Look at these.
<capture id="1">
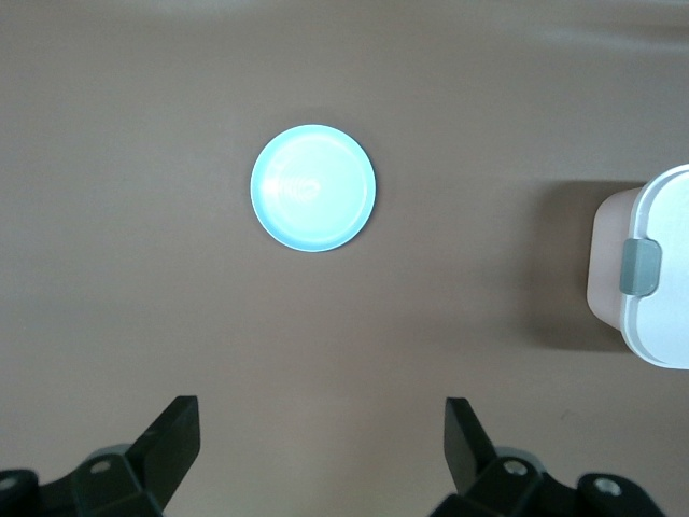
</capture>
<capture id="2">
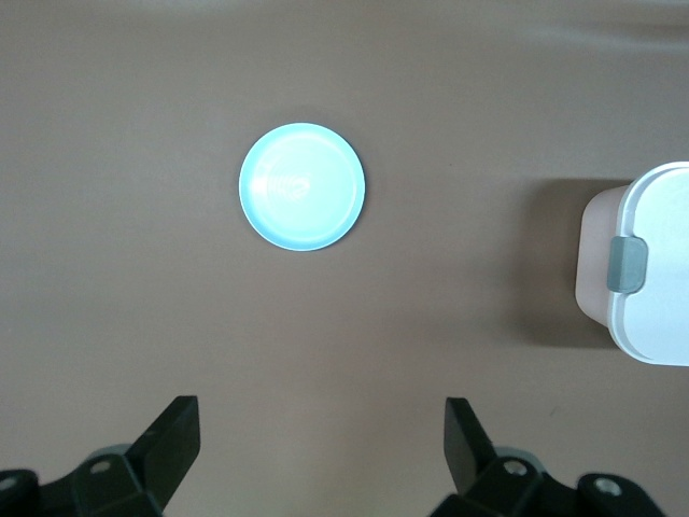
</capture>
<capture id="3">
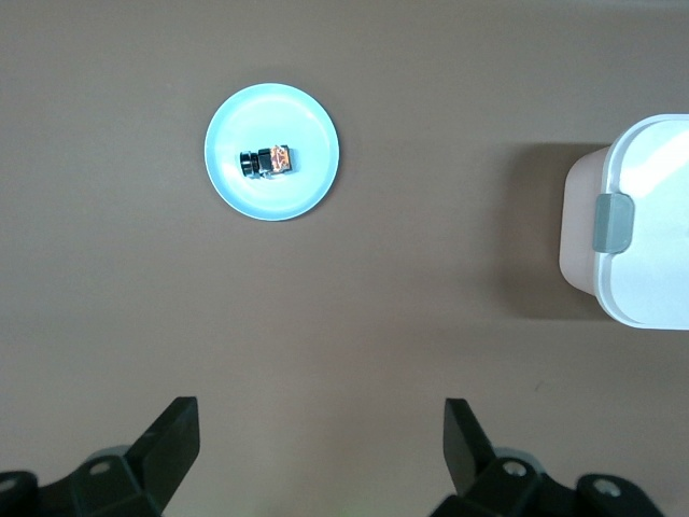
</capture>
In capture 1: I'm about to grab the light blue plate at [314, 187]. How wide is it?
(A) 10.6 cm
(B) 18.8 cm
B
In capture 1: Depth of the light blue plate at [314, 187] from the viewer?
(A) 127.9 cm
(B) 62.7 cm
B
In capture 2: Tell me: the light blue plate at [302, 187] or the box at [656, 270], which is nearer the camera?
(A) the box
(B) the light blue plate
A
